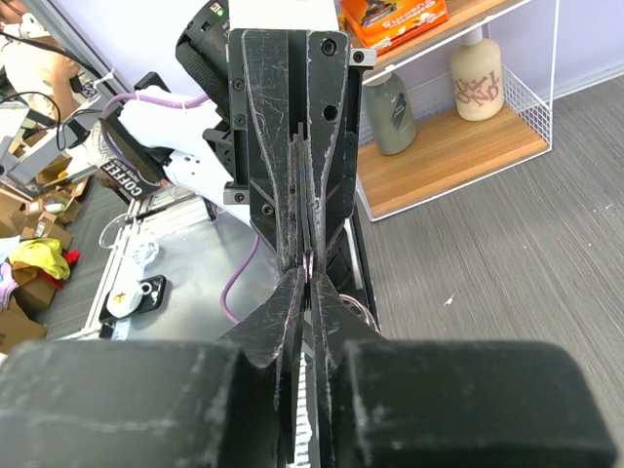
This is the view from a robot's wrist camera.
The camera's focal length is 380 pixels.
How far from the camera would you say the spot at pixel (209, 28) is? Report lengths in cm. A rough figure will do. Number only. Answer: 25
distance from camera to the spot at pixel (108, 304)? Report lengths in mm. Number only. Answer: 716
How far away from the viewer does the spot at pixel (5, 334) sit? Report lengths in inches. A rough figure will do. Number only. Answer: 76
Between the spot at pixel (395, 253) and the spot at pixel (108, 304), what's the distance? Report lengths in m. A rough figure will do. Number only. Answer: 0.54
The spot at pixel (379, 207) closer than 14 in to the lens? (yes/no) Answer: No.
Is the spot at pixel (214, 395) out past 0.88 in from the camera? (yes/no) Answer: Yes.
